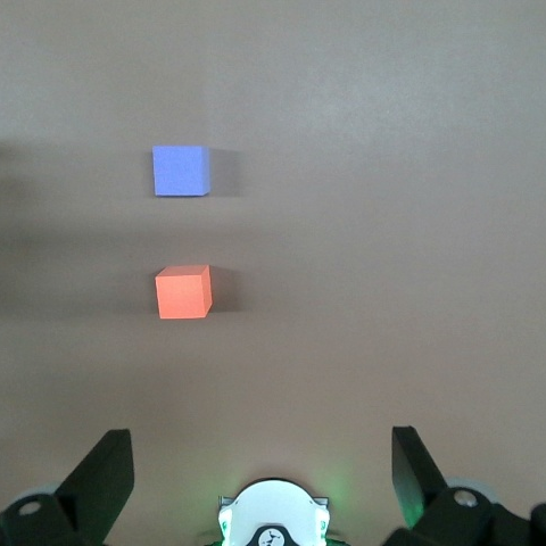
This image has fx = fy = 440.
Q1. Give the distance from the end effector fingertips to the orange block at 183,284. In centimetres, please.
A1. 44.7 cm in a straight line.

